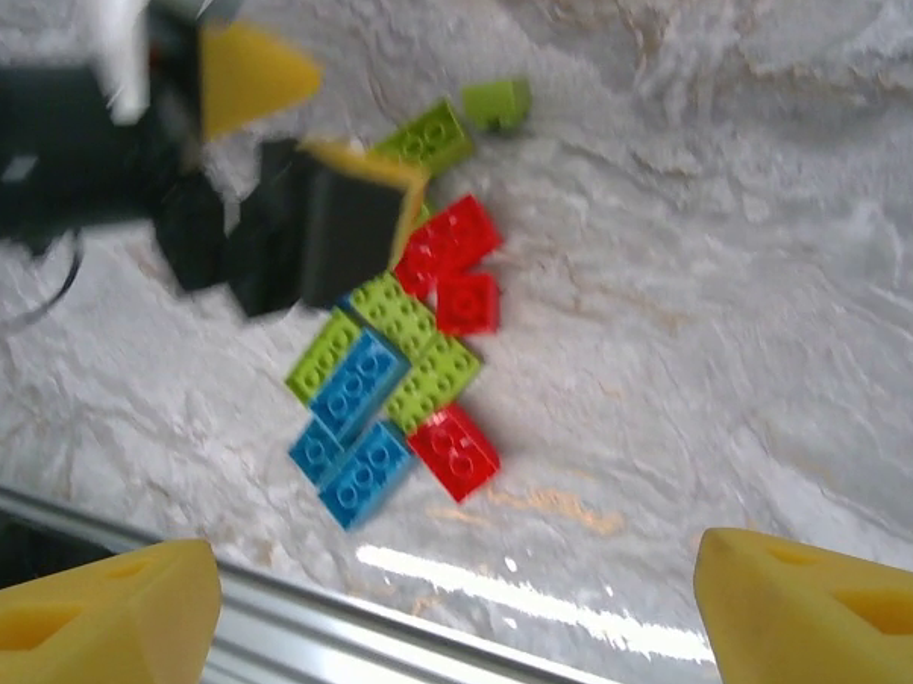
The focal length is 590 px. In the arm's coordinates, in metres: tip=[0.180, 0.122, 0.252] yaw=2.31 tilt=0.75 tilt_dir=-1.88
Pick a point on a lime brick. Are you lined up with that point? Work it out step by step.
Lime brick: at (334, 340)
Spot straight below the gripper: (649, 480)
Offset right in the picture ≈ -0.187 m
Offset up in the picture ≈ 0.088 m
Picture right, in the arm's axes = (cos(yaw), sin(yaw)) = (cos(2.31), sin(2.31)) = (-0.674, 0.739)
Picture up, in the arm's axes = (-sin(yaw), cos(yaw)) = (-0.739, -0.674)
Move = offset right * picture right + offset up * picture up = -0.187 * (-0.674, 0.739) + 0.088 * (-0.739, -0.674) = (0.061, -0.198) m
Target = tip + move = (0.180, 0.122) + (0.061, -0.198) = (0.241, -0.076) m
Distance to move = sqrt(0.061^2 + (-0.198)^2) = 0.207 m
Lined up (within 0.02 m)? 0.207 >= 0.02, so no
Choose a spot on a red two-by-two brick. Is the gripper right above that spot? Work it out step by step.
Red two-by-two brick: at (449, 442)
Spot straight below the gripper: (649, 480)
Offset right in the picture ≈ -0.102 m
Offset up in the picture ≈ 0.021 m
Picture right, in the arm's axes = (cos(yaw), sin(yaw)) = (cos(2.31), sin(2.31)) = (-0.674, 0.739)
Picture up, in the arm's axes = (-sin(yaw), cos(yaw)) = (-0.739, -0.674)
Move = offset right * picture right + offset up * picture up = -0.102 * (-0.674, 0.739) + 0.021 * (-0.739, -0.674) = (0.053, -0.090) m
Target = tip + move = (0.180, 0.122) + (0.053, -0.090) = (0.233, 0.032) m
Distance to move = sqrt(0.053^2 + (-0.090)^2) = 0.104 m
Lined up (within 0.02 m)? 0.104 >= 0.02, so no
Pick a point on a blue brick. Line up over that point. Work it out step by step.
Blue brick: at (381, 458)
Spot straight below the gripper: (649, 480)
Offset right in the picture ≈ -0.149 m
Offset up in the picture ≈ 0.013 m
Picture right, in the arm's axes = (cos(yaw), sin(yaw)) = (cos(2.31), sin(2.31)) = (-0.674, 0.739)
Picture up, in the arm's axes = (-sin(yaw), cos(yaw)) = (-0.739, -0.674)
Move = offset right * picture right + offset up * picture up = -0.149 * (-0.674, 0.739) + 0.013 * (-0.739, -0.674) = (0.091, -0.119) m
Target = tip + move = (0.180, 0.122) + (0.091, -0.119) = (0.271, 0.003) m
Distance to move = sqrt(0.091^2 + (-0.119)^2) = 0.150 m
Lined up to begin with (within 0.02 m)? 0.150 >= 0.02, so no
